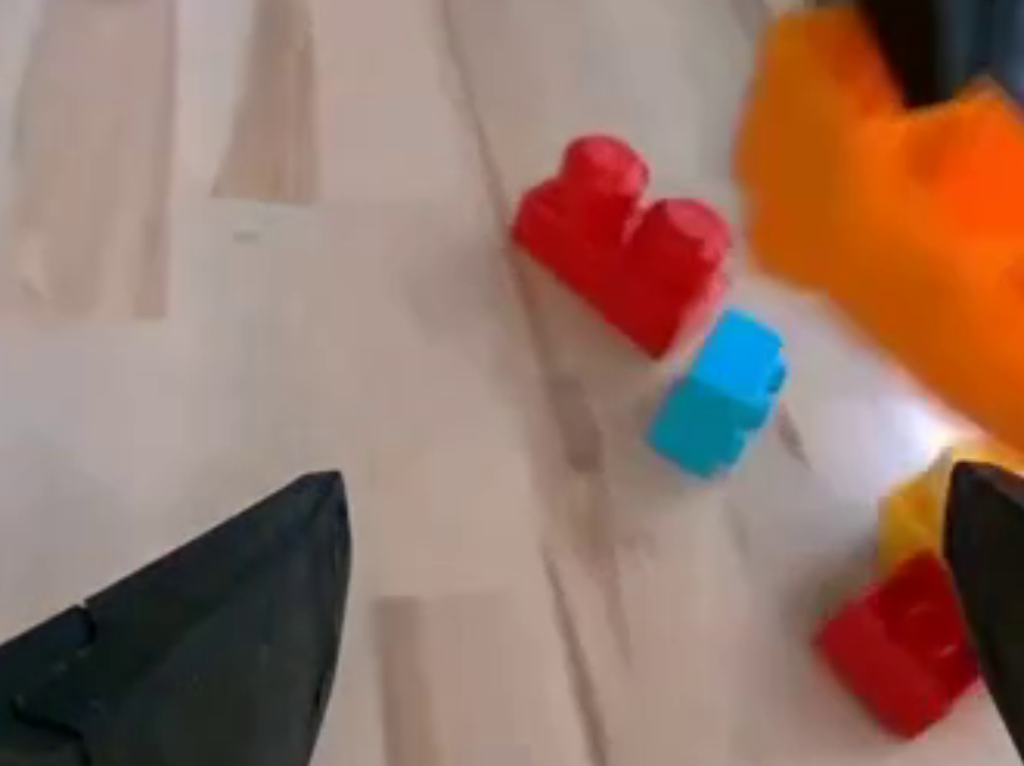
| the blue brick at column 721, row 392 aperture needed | 2.7 cm |
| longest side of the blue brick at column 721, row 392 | 4.6 cm |
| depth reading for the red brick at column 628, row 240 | 30.6 cm |
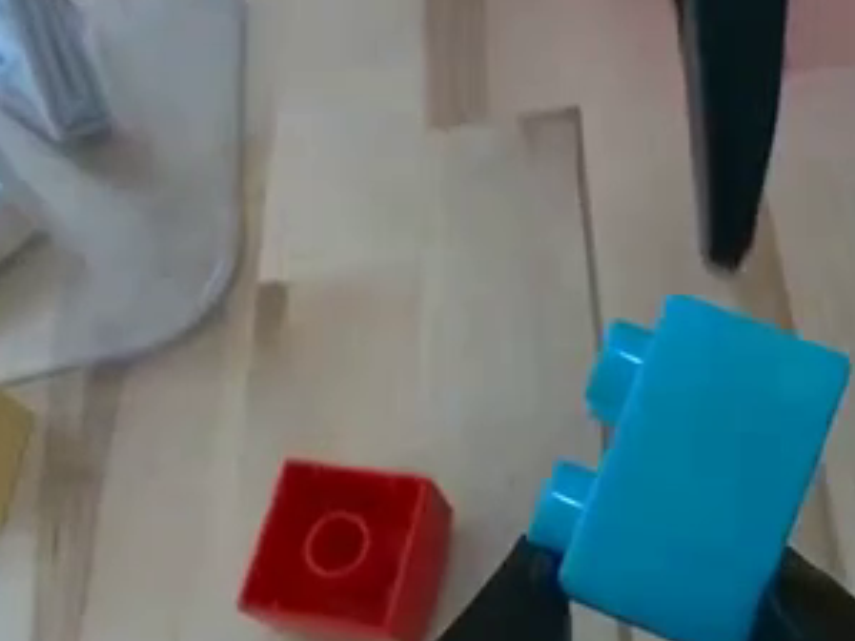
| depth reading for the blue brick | 8.1 cm |
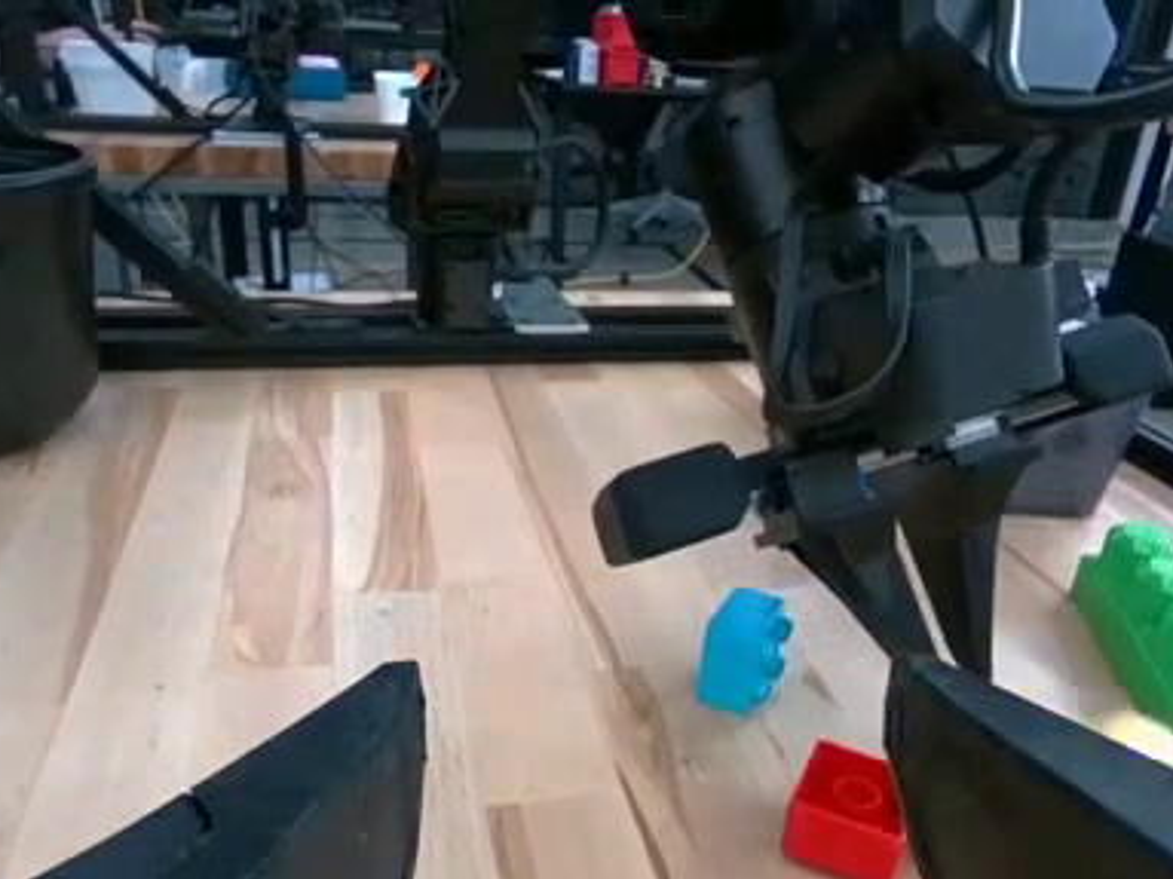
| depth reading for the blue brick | 33.8 cm |
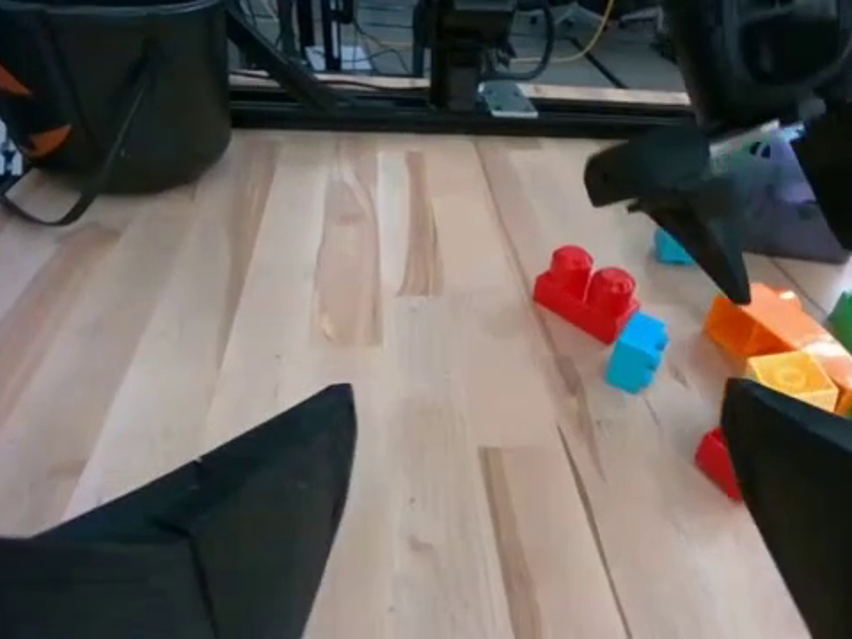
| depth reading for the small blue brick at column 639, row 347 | 31.6 cm |
